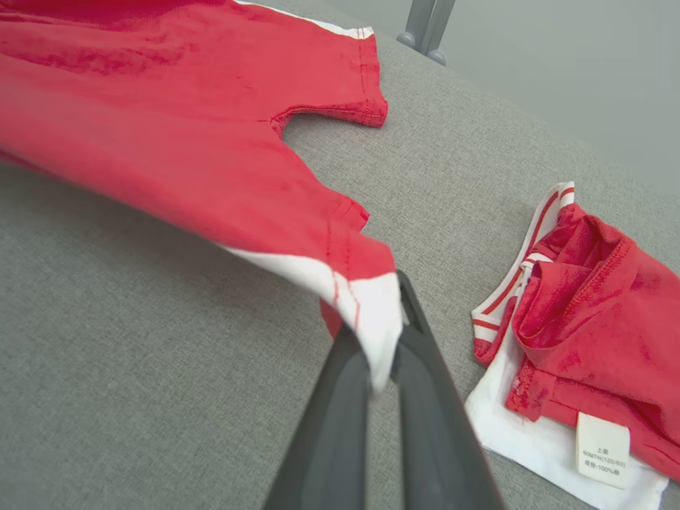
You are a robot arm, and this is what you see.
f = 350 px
the point at (362, 158) observed depth:
269 millimetres
the point at (483, 276) behind the point at (120, 403) (depth):
49 millimetres
the point at (355, 357) vs the point at (426, 238) closest:
the point at (355, 357)
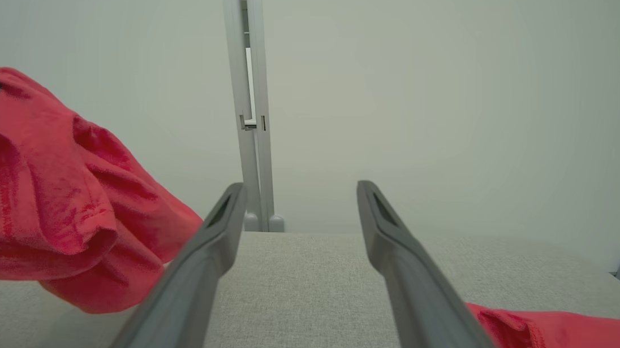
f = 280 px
the point at (512, 99) observed depth:
612 millimetres
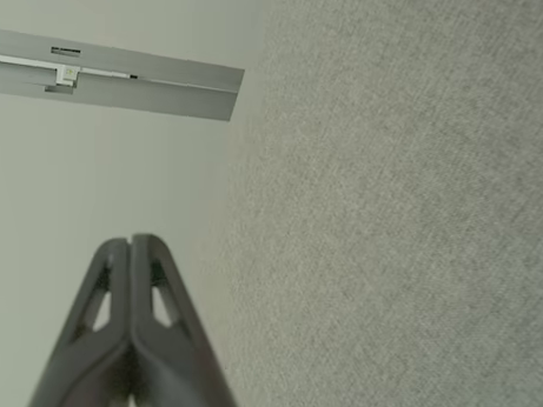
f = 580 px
the point at (54, 219) observed depth:
800 millimetres
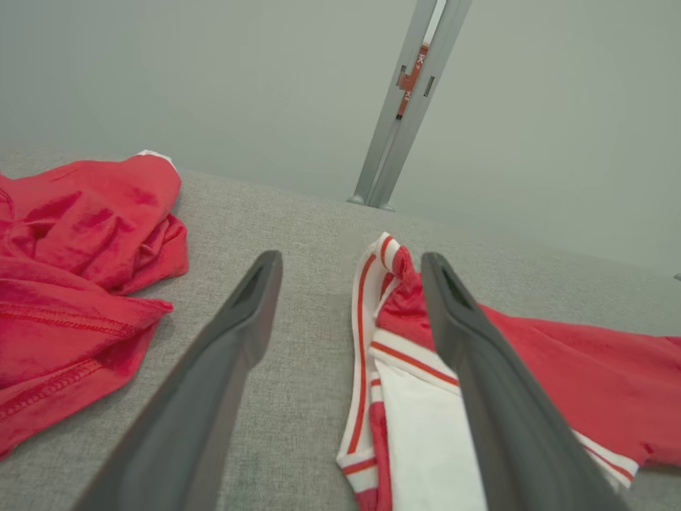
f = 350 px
the point at (474, 33) observed depth:
567 millimetres
